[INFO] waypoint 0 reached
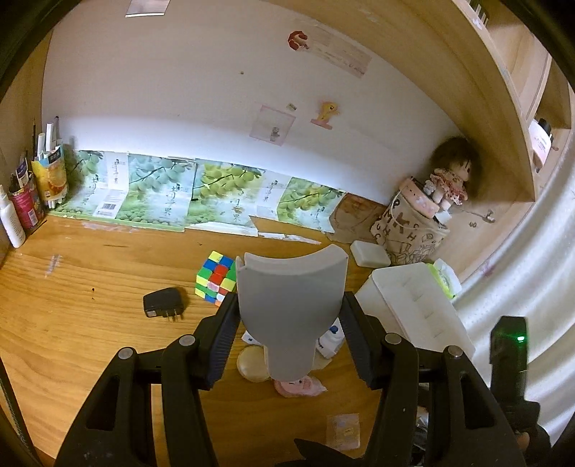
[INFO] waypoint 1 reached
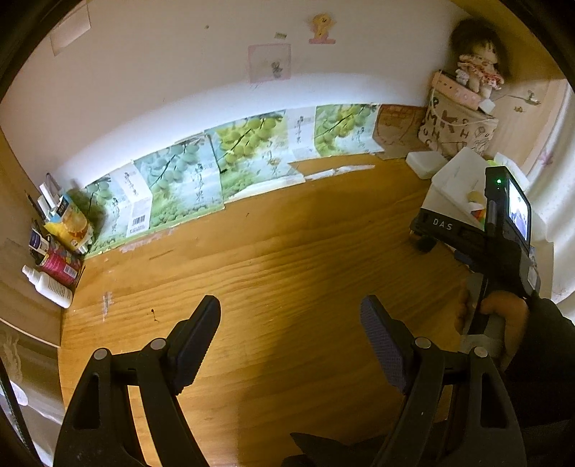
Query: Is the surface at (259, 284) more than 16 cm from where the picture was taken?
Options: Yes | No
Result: Yes
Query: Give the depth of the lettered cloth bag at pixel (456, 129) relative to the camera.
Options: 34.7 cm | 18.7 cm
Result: 34.7 cm
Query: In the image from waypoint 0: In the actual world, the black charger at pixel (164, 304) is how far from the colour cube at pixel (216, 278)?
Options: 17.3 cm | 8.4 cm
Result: 8.4 cm
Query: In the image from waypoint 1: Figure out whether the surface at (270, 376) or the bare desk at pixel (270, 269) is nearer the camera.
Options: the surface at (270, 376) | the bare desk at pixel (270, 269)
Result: the surface at (270, 376)
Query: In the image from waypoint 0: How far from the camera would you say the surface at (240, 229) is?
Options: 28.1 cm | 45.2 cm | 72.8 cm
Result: 45.2 cm
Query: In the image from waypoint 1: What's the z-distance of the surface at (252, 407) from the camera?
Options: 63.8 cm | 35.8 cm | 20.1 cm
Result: 20.1 cm
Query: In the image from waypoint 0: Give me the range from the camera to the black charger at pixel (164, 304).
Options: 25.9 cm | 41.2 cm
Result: 25.9 cm
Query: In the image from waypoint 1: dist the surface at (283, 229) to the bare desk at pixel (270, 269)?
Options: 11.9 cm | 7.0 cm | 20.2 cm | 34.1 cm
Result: 7.0 cm
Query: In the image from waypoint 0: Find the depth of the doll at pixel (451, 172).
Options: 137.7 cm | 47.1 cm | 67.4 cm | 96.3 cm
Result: 47.1 cm
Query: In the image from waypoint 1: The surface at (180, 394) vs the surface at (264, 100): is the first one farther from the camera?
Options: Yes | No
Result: No
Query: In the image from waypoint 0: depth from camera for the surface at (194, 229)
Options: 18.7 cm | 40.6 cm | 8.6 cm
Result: 40.6 cm
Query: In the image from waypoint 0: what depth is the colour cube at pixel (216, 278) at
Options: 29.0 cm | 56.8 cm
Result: 29.0 cm
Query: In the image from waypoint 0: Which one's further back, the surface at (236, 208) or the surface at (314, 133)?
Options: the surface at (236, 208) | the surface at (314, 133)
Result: the surface at (236, 208)
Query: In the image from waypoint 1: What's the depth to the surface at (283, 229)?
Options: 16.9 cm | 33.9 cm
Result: 33.9 cm
